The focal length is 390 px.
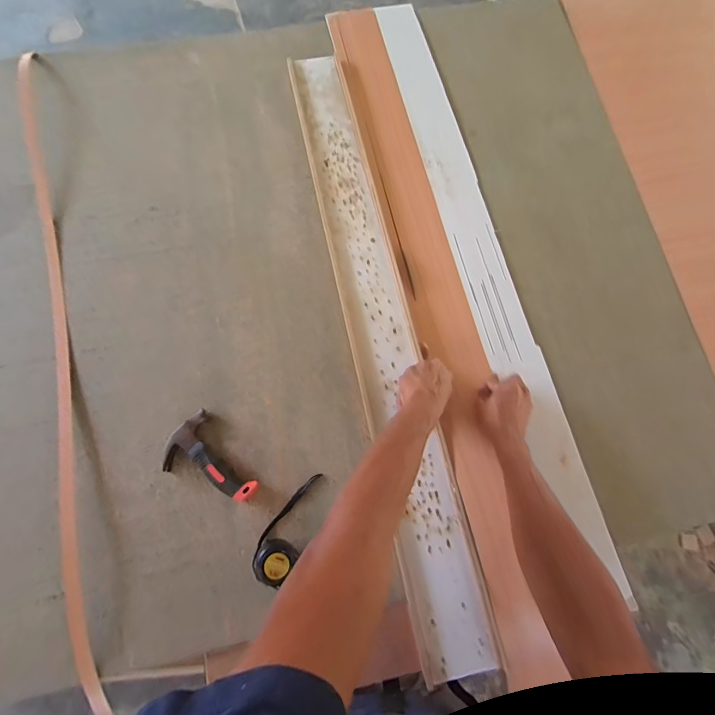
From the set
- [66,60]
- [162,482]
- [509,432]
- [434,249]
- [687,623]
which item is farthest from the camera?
[687,623]

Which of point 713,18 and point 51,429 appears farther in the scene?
point 713,18

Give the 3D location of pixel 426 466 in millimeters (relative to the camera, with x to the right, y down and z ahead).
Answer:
(109, 172, 619)

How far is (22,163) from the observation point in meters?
0.76

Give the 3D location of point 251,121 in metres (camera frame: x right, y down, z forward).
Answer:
(-0.227, -0.505, 0.842)

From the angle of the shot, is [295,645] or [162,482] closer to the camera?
[295,645]

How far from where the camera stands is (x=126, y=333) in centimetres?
68.9

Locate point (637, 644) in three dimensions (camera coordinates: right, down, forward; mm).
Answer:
(270, 277, 380)

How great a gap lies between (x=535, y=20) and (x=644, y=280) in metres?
0.71

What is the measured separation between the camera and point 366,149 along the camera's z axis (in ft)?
2.62

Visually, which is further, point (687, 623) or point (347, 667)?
point (687, 623)

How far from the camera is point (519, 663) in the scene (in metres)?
0.55

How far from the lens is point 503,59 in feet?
2.96

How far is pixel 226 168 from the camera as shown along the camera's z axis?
0.78m

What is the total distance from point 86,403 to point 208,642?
0.41 meters

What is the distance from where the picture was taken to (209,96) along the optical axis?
0.86 m

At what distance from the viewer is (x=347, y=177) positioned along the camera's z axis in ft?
2.55

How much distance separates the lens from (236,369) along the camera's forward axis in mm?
673

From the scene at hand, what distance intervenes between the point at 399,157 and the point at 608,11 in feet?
2.76

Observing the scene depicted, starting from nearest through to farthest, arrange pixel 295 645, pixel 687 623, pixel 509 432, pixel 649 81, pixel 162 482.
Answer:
1. pixel 295 645
2. pixel 509 432
3. pixel 162 482
4. pixel 649 81
5. pixel 687 623

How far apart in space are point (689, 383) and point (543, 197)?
426mm

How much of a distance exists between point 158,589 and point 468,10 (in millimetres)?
1338

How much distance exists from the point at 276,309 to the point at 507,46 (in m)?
0.83
